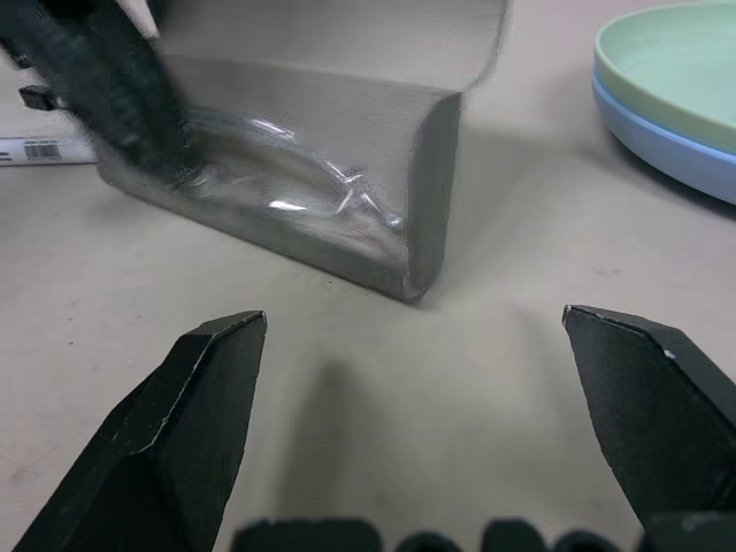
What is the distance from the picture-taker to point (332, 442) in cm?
10.9

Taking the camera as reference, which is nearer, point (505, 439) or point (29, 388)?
point (505, 439)

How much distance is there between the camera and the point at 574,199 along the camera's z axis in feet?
0.56

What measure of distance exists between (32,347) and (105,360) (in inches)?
1.03

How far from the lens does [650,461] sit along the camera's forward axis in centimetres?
7.1

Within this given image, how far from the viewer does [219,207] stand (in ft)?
0.54

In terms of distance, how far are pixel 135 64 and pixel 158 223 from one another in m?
0.07

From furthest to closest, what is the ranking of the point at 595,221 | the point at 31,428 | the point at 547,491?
the point at 595,221
the point at 31,428
the point at 547,491

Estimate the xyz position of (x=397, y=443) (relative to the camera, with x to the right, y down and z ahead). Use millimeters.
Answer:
(8, 40, 108)

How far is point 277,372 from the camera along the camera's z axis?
0.12m

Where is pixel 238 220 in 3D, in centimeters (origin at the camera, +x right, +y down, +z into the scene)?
(-4.4, -2.0, 16.3)

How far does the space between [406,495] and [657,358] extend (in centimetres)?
5.8

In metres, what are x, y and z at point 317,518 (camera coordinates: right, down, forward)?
(-0.009, 0.052, 0.097)

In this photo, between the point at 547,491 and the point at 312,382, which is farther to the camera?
the point at 312,382

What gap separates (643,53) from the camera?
220 millimetres

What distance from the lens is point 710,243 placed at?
0.15 meters

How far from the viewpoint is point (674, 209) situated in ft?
0.53

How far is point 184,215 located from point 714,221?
0.20 meters

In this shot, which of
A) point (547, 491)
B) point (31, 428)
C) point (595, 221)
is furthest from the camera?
point (595, 221)

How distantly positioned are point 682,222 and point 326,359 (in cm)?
13.3

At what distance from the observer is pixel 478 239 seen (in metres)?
0.16

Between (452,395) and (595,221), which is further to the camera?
(595,221)

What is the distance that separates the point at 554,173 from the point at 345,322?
0.366 feet
